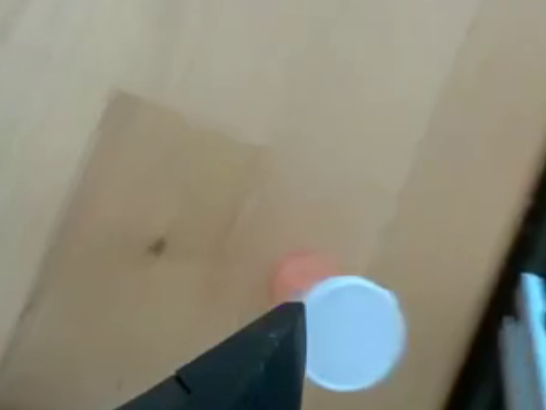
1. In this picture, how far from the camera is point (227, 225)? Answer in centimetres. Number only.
18
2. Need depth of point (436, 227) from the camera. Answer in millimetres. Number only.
191
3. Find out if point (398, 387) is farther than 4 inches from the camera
yes
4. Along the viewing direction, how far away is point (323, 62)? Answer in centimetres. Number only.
18
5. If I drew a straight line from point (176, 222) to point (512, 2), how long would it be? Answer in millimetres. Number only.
132
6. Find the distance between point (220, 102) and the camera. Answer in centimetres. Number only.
18
